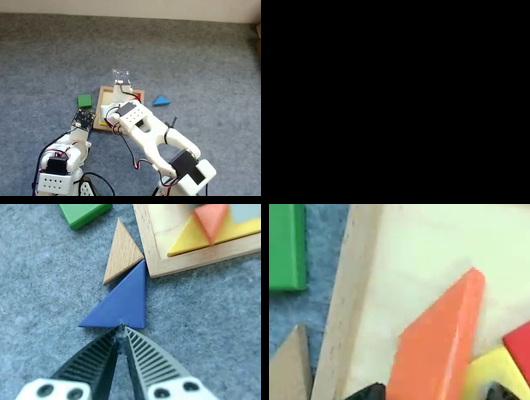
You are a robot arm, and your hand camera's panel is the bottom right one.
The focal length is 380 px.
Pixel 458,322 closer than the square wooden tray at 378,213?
yes
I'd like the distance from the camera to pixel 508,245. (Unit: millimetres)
127 millimetres, roughly.
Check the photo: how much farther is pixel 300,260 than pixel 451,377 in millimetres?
Close to 43 millimetres.
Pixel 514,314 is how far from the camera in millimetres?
Approximately 126 millimetres.
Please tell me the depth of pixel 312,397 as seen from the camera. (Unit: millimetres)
Its depth is about 141 millimetres.
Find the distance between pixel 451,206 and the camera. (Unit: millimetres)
132 millimetres.
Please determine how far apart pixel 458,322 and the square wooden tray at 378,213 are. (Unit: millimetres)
About 54 millimetres apart.
